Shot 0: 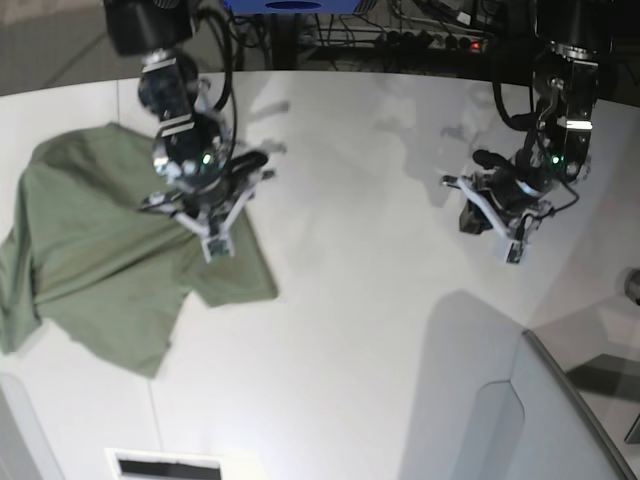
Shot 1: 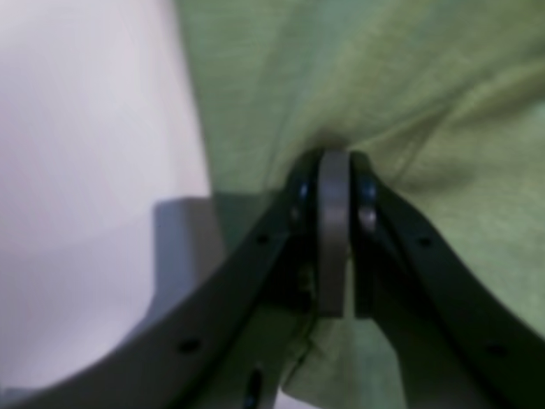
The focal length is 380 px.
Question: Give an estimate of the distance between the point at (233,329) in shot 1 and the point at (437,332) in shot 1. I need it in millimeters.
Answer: 33

